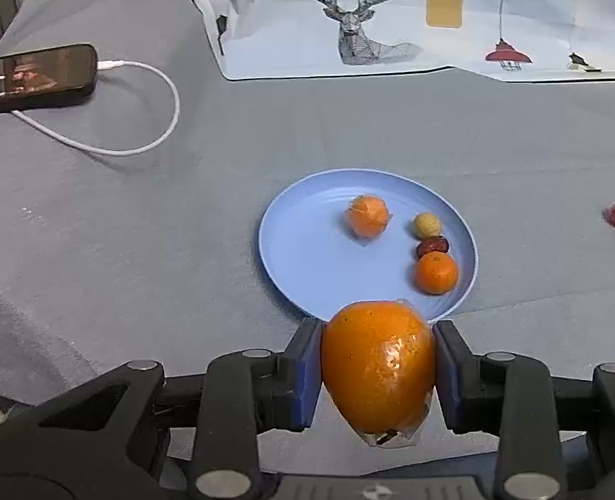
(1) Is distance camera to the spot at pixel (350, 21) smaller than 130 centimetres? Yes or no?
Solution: yes
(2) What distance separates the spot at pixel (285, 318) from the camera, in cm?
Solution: ~42.1 centimetres
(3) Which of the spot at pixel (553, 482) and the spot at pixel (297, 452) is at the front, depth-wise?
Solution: the spot at pixel (553, 482)
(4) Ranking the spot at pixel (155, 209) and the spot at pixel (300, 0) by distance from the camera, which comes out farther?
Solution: the spot at pixel (300, 0)
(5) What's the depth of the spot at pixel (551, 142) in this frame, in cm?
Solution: ~60.7 centimetres
